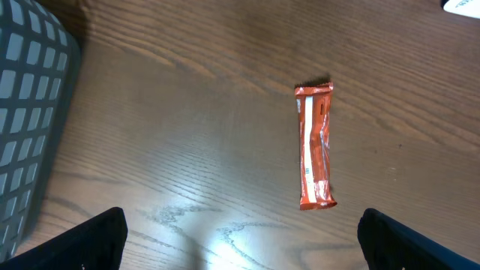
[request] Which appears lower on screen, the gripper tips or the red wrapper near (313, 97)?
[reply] The gripper tips
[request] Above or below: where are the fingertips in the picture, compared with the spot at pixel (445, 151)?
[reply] Below
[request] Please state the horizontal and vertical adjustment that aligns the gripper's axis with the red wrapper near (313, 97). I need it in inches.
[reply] Right by 4.0 inches and down by 1.2 inches
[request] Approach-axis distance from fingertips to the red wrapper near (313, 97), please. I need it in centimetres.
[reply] 26.0 centimetres
